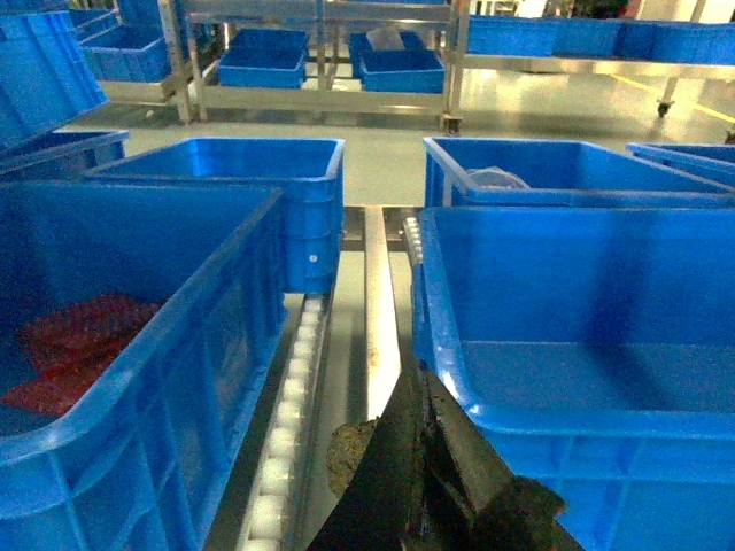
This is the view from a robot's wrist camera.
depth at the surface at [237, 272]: 0.370 m
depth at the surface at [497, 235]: 0.497 m
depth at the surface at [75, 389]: 0.431 m
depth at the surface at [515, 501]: 0.065 m
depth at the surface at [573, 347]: 0.556 m
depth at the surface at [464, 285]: 0.528 m
